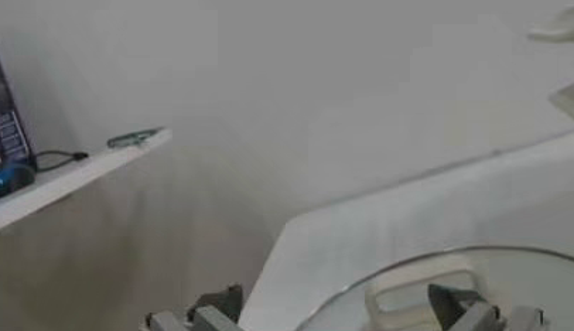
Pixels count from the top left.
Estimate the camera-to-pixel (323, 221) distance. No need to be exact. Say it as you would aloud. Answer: sixty-nine centimetres
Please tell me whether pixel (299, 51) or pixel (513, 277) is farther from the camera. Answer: pixel (299, 51)
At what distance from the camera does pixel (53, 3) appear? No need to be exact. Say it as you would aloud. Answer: seventy-nine centimetres
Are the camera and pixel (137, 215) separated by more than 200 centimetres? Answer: no
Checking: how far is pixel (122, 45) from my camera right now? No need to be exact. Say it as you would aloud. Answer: seventy-eight centimetres
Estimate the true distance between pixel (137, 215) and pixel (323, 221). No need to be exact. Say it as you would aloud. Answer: thirty-seven centimetres
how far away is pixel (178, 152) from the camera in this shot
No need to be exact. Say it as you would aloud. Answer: eighty-one centimetres
